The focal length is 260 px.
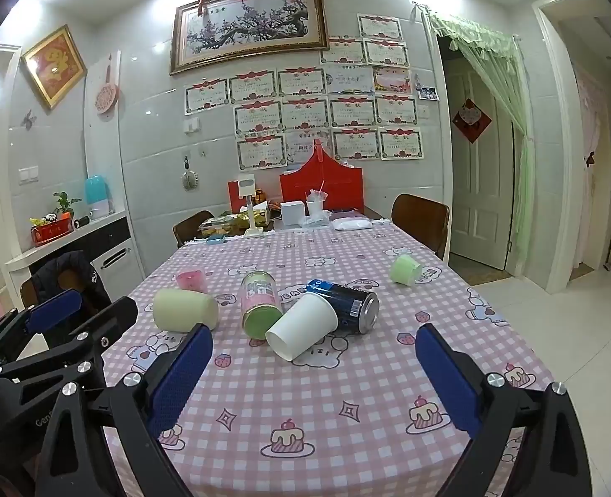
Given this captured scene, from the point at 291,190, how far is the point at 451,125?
72.66 inches

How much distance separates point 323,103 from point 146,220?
4.314 feet

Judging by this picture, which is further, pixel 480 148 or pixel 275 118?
pixel 480 148

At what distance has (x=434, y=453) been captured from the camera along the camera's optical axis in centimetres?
17.2

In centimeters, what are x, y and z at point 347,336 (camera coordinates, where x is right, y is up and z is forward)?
(6.4, -13.6, 38.2)

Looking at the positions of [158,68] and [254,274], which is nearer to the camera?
[254,274]

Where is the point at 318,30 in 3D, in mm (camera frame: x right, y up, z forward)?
(64, 1290, 1129)

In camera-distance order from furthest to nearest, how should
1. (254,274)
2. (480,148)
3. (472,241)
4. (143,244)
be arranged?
(472,241)
(480,148)
(143,244)
(254,274)

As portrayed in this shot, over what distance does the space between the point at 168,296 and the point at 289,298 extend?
0.774 feet

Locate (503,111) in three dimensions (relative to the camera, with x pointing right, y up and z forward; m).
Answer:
(1.648, 1.164, 1.471)

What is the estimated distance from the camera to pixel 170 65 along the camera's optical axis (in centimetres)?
113.7

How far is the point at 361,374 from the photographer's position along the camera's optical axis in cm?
30.2

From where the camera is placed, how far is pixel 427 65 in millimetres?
1215

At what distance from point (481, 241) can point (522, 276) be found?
1.774 ft

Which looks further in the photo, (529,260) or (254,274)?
(529,260)

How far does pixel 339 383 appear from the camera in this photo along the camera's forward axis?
0.961 ft

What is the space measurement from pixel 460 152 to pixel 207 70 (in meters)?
2.205

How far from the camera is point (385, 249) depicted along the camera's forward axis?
0.703 metres

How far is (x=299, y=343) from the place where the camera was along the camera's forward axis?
33.0 centimetres

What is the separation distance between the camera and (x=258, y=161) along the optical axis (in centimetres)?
139.9

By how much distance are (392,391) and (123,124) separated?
1.915 metres

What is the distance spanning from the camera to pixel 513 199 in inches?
65.36

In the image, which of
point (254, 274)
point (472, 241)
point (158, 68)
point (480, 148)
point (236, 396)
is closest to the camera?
point (236, 396)
